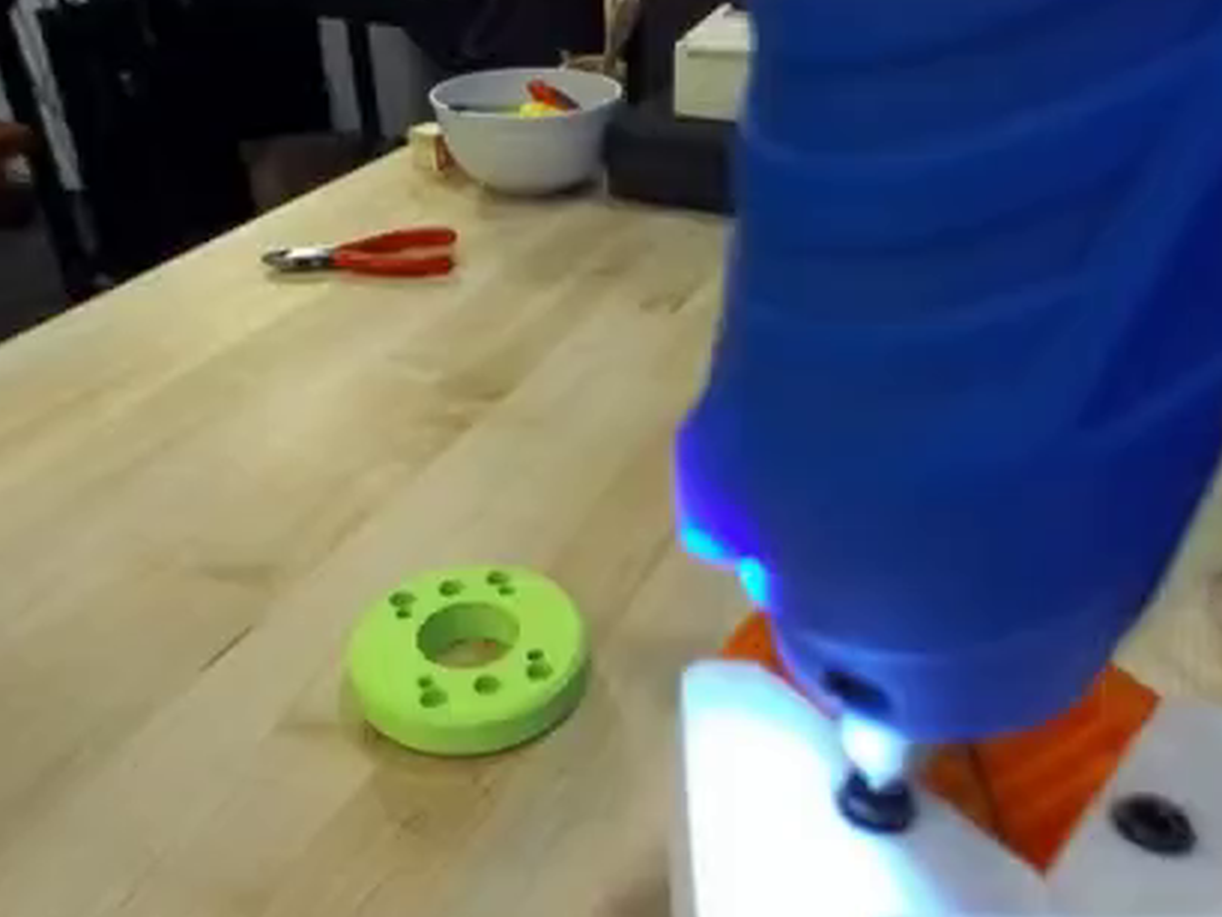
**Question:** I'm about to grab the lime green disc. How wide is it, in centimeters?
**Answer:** roughly 8.6 centimeters

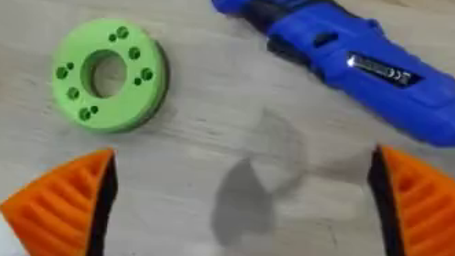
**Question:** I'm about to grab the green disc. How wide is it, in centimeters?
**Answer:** roughly 9.2 centimeters

